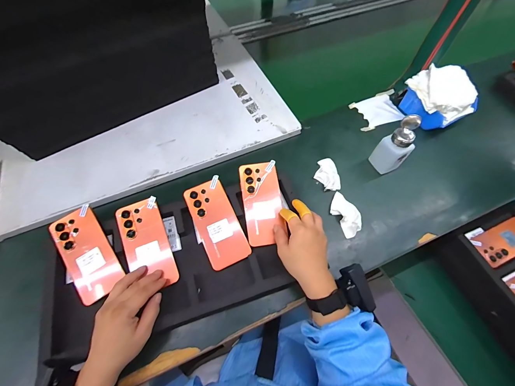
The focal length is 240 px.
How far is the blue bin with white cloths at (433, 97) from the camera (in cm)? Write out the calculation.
Opposite edges: (398, 104), (477, 104)
Physical span parallel to the image plane ≈ 19.4 cm
Span in pixels = 477 − 398 = 79 px
Depth = focal length × physical span / span in pixels = 240 × 19.4 / 79 = 58.9 cm
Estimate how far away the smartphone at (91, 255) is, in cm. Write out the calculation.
Opposite edges: (66, 215), (107, 294)
Physical span parallel to the image plane ≈ 15.8 cm
Span in pixels = √((107 − 66)² + (294 − 215)²) = 89 px
Depth = focal length × physical span / span in pixels = 240 × 15.8 / 89 = 42.6 cm
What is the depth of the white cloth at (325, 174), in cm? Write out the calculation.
Opposite edges: (326, 158), (326, 190)
Physical span parallel to the image plane ≈ 7.3 cm
Span in pixels = 190 − 158 = 32 px
Depth = focal length × physical span / span in pixels = 240 × 7.3 / 32 = 54.8 cm
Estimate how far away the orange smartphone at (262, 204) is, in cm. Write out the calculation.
Opposite edges: (257, 163), (269, 245)
Physical span parallel to the image plane ≈ 16.7 cm
Span in pixels = √((269 − 257)² + (245 − 163)²) = 83 px
Depth = focal length × physical span / span in pixels = 240 × 16.7 / 83 = 48.3 cm
